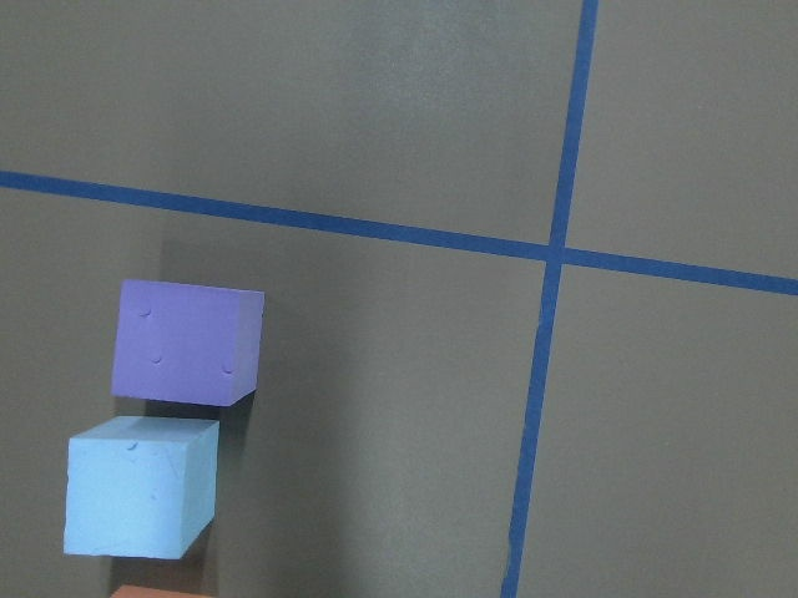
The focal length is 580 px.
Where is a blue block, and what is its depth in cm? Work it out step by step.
Location: (142, 472)
Edges: (68, 483), (215, 490)
Size in pixels = sqrt((215 - 68)^2 + (490 - 483)^2) = 147 px
Actual size: about 8.1 cm
Distance from the camera = focal length * actual size / size in pixels = 580 * 8.1 / 147 = 32.0 cm
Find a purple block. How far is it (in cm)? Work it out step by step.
Location: (187, 336)
Edges: (117, 336), (259, 350)
Size in pixels = sqrt((259 - 117)^2 + (350 - 336)^2) = 143 px
Actual size: about 7.8 cm
Distance from the camera = focal length * actual size / size in pixels = 580 * 7.8 / 143 = 31.6 cm
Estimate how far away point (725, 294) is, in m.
0.364
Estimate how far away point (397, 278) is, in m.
0.358
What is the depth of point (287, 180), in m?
0.355
